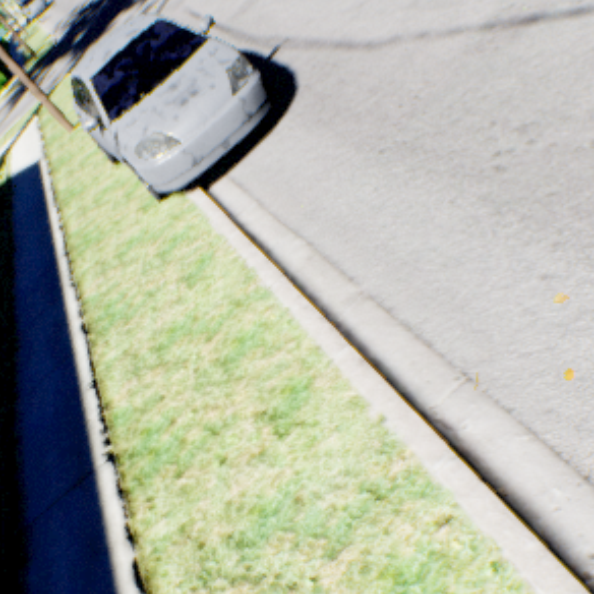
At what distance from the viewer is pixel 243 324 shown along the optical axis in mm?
5585

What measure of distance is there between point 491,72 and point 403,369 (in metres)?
3.26

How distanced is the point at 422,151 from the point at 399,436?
3.09m

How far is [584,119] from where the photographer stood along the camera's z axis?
5.12 meters

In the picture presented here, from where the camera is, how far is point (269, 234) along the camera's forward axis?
6686mm

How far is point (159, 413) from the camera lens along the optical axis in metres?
5.36

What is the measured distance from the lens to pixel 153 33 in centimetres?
914

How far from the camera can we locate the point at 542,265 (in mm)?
4330

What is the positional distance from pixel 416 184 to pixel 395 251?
0.79 meters

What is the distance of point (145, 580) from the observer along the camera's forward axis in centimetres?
406

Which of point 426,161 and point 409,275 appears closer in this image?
point 409,275

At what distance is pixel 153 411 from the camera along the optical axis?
5.43 meters

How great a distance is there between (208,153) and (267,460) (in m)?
4.71

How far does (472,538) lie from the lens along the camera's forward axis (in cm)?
312

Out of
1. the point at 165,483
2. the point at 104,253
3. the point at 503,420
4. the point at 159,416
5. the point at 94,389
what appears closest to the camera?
the point at 503,420

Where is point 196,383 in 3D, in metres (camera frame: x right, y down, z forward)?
(-0.86, 0.74, 5.37)

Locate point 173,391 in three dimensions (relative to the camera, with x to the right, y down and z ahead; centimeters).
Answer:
(-107, 82, 547)

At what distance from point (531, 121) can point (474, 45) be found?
173cm

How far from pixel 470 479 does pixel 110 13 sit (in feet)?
90.1

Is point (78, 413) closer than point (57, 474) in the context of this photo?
No

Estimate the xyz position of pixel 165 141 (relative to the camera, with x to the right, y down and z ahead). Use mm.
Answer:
(-1592, -1795, 7910)

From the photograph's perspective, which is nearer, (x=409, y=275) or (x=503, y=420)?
(x=503, y=420)

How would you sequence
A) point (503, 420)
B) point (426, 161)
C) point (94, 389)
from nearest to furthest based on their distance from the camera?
point (503, 420)
point (426, 161)
point (94, 389)
